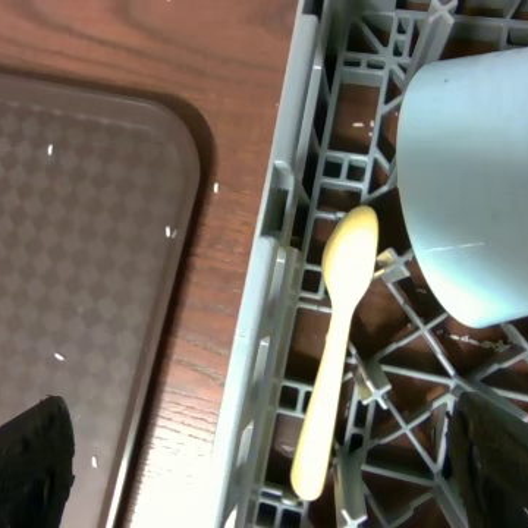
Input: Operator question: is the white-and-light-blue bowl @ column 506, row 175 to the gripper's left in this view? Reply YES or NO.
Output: NO
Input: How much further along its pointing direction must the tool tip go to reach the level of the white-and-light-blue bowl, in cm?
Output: 8.7
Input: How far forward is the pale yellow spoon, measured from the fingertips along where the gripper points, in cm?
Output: 13.6
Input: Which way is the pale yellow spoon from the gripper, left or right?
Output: right
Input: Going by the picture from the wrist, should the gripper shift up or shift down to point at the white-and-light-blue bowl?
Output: up
